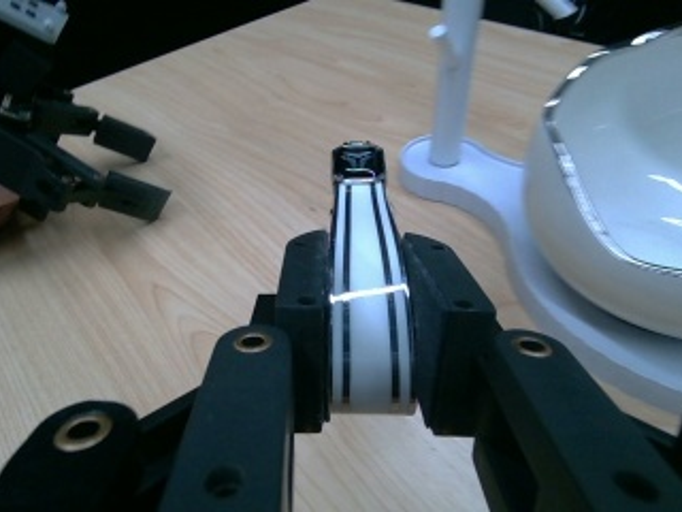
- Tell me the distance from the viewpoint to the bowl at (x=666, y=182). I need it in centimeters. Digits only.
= 22.5
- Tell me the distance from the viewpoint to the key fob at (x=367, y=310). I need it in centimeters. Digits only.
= 9.0
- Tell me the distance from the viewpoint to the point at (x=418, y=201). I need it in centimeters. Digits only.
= 30.1
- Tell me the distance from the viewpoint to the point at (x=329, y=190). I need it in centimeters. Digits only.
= 31.4
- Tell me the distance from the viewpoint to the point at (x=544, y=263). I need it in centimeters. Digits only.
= 23.6
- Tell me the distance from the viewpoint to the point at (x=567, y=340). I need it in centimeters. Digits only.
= 20.9
